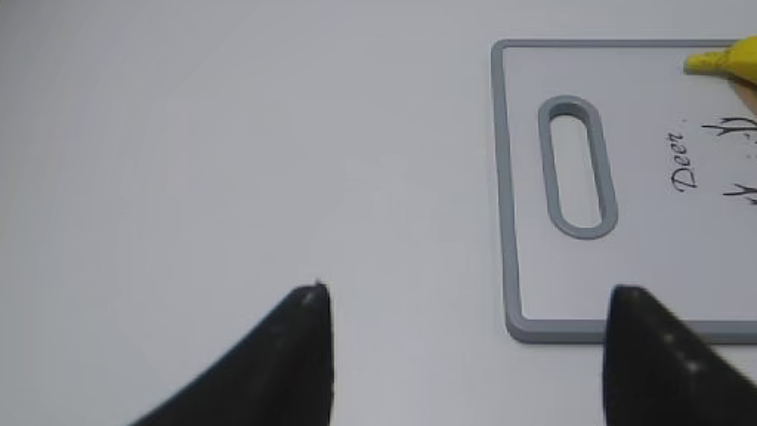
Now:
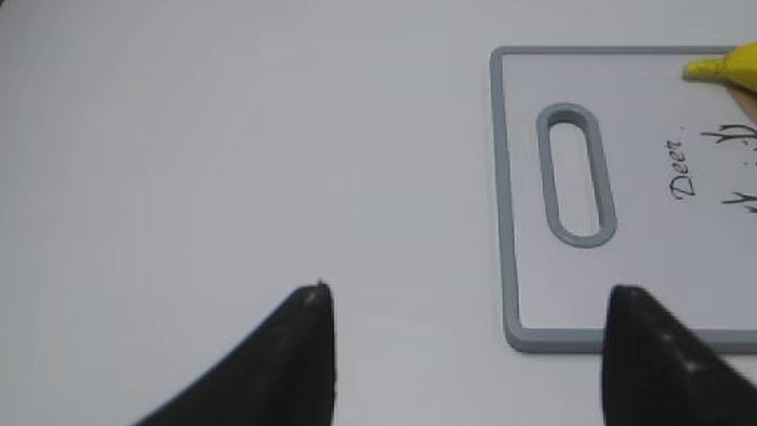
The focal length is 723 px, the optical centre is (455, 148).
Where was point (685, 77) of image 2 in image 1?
[686, 70]
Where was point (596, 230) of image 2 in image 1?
[597, 221]
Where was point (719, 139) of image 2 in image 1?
[720, 132]
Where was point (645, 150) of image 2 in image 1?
[646, 142]
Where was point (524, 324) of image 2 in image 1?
[525, 315]
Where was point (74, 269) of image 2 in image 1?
[74, 261]
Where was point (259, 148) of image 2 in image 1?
[259, 141]
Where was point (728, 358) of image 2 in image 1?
[729, 355]
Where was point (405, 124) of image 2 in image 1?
[406, 117]
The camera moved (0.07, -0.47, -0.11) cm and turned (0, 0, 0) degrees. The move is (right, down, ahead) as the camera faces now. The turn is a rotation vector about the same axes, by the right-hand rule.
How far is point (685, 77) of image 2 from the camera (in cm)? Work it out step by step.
Same point in image 1: (686, 70)
Lens distortion: small
With the camera's turn undone = (686, 70) rotated by (0, 0, 0) degrees = (686, 70)
Parallax in y = 70 - 77 = -7 px, too small to triangulate
Estimated depth: about 49.3 cm
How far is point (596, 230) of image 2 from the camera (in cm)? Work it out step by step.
Same point in image 1: (597, 221)
Lens distortion: small
With the camera's turn undone = (597, 221) rotated by (0, 0, 0) degrees = (597, 221)
Parallax in y = 221 - 230 = -9 px, too small to triangulate
Estimated depth: about 41.4 cm
